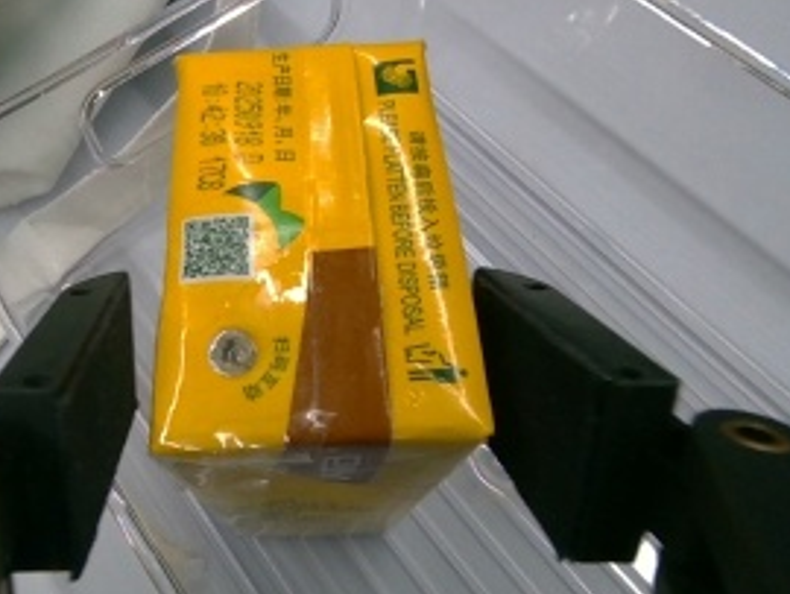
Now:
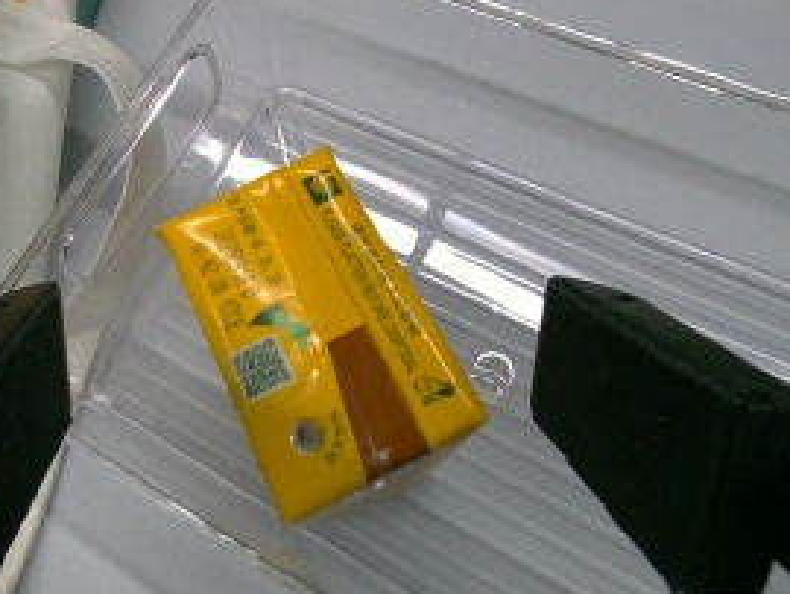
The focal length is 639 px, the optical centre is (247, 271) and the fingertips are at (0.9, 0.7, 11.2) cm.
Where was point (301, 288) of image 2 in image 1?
[315, 177]
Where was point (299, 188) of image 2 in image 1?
[366, 69]
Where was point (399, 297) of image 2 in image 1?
[435, 235]
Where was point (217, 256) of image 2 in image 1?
[230, 105]
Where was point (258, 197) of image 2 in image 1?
[312, 62]
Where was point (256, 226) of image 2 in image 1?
[292, 91]
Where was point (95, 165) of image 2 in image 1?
[163, 21]
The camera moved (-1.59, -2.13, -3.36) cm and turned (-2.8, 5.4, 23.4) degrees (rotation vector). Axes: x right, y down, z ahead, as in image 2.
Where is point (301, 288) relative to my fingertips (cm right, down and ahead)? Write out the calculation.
Same point in image 1: (315, 177)
Lens distortion: small
Without the rotation = (315, 177) rotated by (2.8, -5.4, -23.4) degrees = (207, 139)
Parallax in y = 139 - 288 = -149 px
Pixels from centre = 139 - 271 = -132 px
Depth = (focal length · move down - pixels from centre · move ahead) / parallax = (639 · (-2.13) - (-132) · (-3.36)) / (-149) = (-1361.07 - 443.52) / (-149) = -1804.59 / (-149) = 12.1 cm
Right of the camera = (x - centre x) · depth / focal length = (301 - 247) · 12.1 / 639 = 1.0 cm
Down from the camera = (y - centre y) · depth / focal length = (288 - 271) · 12.1 / 639 = 0.3 cm
From the fingertips = (right, down, depth) - fingertips = (1.0, 0.3, 12.1) - (0.9, 0.7, 11.2) = (0.1, -0.4, 0.9) cm
Would the fingertips close on that exact spot? maybe
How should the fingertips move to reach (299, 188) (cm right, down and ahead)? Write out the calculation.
Same point in image 1: (366, 69)
Lens distortion: small
Without the rotation = (366, 69) rotated by (2.8, -5.4, -23.4) degrees = (211, 17)
Parallax in y = 17 - 188 = -171 px
Pixels from centre = 17 - 271 = -254 px
Depth = (focal length · move down - pixels from centre · move ahead) / parallax = (639 · (-2.13) - (-254) · (-3.36)) / (-171) = (-1361.07 - 853.44) / (-171) = -2214.51 / (-171) = 13.0 cm
Right of the camera = (x - centre x) · depth / focal length = (299 - 247) · 13.0 / 639 = 1.1 cm
Down from the camera = (y - centre y) · depth / focal length = (188 - 271) · 13.0 / 639 = -1.7 cm
From the fingertips = (right, down, depth) - fingertips = (1.1, -1.7, 13.0) - (0.9, 0.7, 11.2) = (0.2, -2.4, 1.8) cm
Would the fingertips close on that exact spot? no
